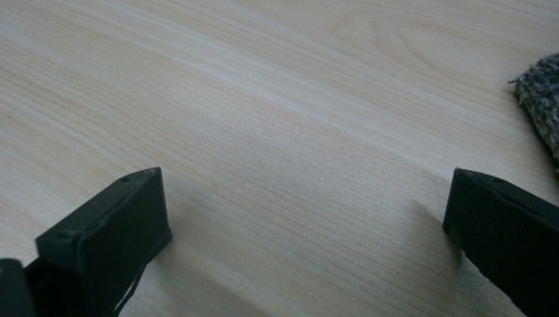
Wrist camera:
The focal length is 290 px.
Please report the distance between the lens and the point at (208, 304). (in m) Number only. 0.087
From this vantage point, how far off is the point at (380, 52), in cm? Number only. 13.2
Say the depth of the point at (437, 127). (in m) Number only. 0.114
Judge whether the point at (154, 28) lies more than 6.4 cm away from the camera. yes
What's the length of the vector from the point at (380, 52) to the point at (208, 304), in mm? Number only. 125
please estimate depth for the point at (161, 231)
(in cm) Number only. 7.9
